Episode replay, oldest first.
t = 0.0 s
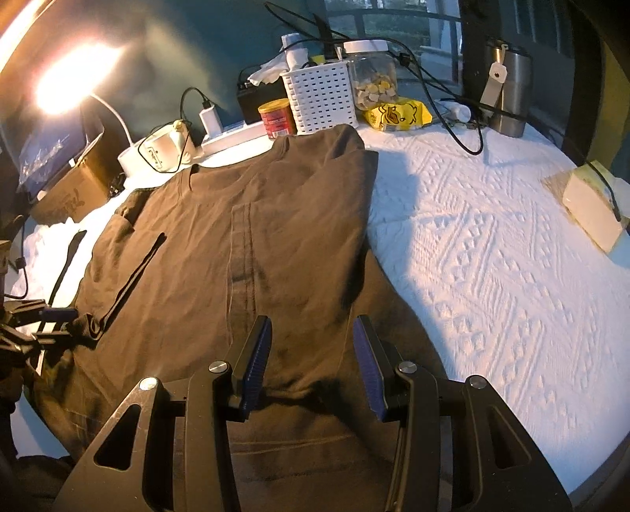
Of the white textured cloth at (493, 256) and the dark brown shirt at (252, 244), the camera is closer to the white textured cloth.
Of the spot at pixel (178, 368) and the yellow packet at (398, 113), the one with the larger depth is the yellow packet at (398, 113).
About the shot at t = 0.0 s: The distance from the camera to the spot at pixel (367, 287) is 6.0 in.
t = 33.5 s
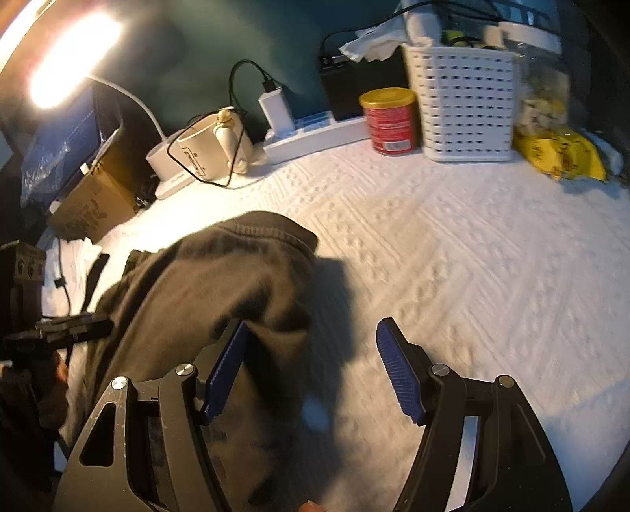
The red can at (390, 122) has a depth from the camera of 7.8 in.
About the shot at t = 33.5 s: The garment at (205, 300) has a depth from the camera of 5.1 in.
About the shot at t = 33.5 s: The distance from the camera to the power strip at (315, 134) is 10.2 in.
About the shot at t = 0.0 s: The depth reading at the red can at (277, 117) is 13.4 in.
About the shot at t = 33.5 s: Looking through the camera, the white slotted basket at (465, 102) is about 5.6 in away.
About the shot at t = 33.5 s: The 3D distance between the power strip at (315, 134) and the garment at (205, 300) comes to 8.7 in.
